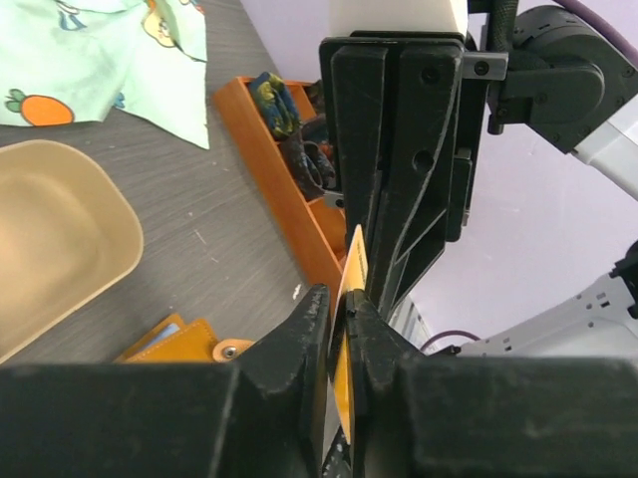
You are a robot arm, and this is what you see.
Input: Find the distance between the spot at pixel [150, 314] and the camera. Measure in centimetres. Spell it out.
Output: Thirty-five centimetres.
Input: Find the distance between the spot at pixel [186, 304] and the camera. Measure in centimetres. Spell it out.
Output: Thirty-eight centimetres.
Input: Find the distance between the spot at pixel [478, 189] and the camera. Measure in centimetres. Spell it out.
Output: Seventy-one centimetres.
